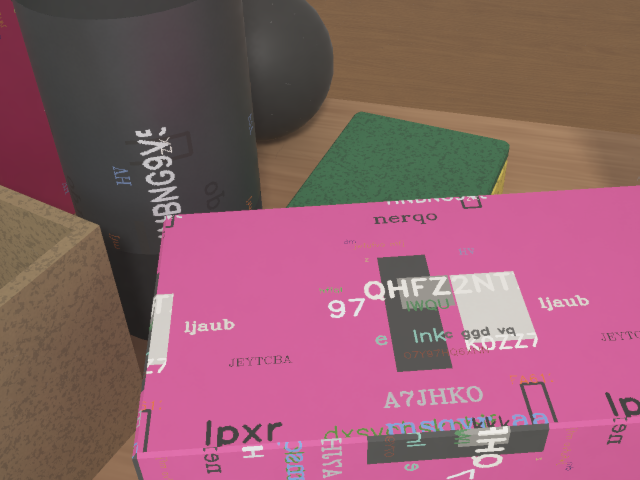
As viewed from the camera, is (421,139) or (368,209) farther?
(421,139)

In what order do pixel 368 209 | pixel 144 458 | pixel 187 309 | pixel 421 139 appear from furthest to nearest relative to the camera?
1. pixel 421 139
2. pixel 368 209
3. pixel 187 309
4. pixel 144 458

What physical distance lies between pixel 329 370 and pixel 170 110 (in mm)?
87

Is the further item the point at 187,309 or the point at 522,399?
the point at 187,309

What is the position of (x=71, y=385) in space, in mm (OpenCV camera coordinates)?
(-64, 37, 202)

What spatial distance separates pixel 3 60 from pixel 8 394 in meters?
0.129

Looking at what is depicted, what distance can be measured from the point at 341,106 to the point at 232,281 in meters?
0.208

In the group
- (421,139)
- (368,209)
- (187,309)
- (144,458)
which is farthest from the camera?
(421,139)

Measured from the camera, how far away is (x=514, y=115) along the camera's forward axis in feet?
5.668

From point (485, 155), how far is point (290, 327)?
0.496ft

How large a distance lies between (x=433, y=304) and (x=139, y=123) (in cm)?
9.1

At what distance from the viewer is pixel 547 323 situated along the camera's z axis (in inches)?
6.57

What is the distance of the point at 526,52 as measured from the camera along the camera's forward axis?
194.1cm

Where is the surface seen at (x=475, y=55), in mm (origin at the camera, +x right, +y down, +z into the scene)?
(382, -453, 1937)

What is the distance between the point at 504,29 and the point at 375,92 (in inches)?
18.05

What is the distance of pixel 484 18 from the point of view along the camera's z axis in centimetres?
208.8

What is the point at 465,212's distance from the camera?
196 mm

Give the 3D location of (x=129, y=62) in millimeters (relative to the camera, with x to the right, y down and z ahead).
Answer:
(-47, -44, 195)

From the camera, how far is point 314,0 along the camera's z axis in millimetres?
2203

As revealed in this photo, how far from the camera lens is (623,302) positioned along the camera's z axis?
17.1 centimetres

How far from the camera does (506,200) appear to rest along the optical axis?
0.199m

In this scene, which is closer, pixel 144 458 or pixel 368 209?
pixel 144 458

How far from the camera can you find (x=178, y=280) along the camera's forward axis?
0.180 meters
